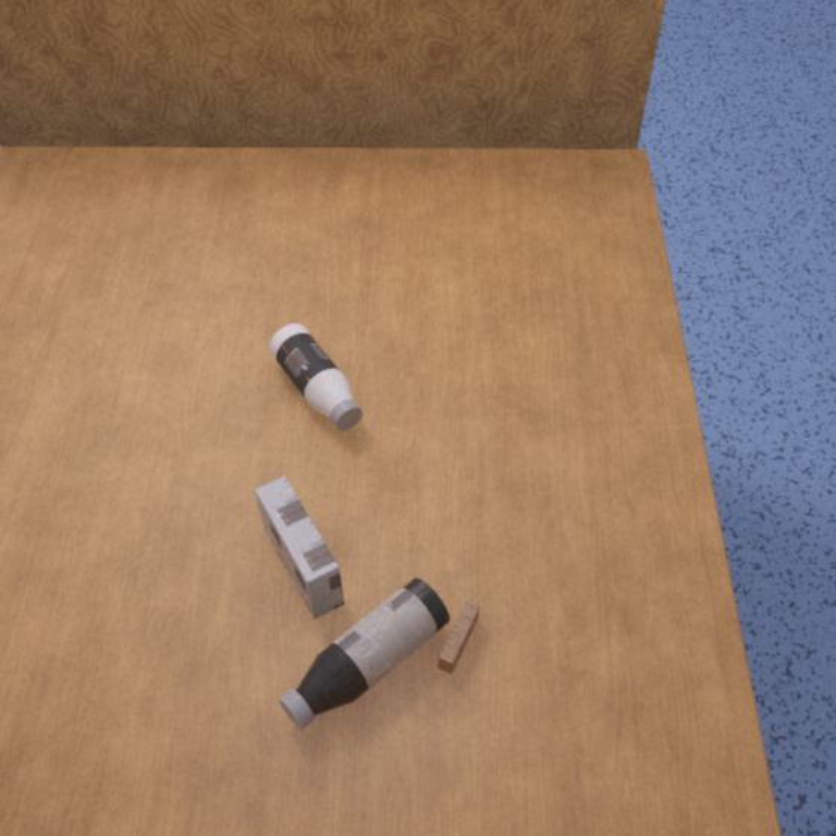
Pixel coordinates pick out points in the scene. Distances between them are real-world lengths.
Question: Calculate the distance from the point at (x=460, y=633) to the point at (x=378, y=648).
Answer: 75 mm

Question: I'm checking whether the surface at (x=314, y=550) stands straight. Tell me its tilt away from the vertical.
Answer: 90 deg

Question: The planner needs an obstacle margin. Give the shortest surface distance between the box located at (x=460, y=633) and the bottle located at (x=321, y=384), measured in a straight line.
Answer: 225 mm

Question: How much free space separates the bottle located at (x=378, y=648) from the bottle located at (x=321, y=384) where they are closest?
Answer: 188 mm

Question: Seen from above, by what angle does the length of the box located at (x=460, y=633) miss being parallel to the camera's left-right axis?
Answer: 65 deg

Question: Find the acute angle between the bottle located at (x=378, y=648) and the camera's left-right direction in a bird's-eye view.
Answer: 42 deg

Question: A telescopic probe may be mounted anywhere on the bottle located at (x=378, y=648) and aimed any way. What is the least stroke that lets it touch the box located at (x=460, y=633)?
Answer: 5 mm

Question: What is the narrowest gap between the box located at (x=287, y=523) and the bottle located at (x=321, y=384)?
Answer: 97 mm

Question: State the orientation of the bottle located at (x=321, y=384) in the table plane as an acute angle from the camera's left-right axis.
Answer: 57 deg

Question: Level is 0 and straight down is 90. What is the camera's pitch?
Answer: 52 deg

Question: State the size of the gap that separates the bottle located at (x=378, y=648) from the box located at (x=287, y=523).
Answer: 33 mm

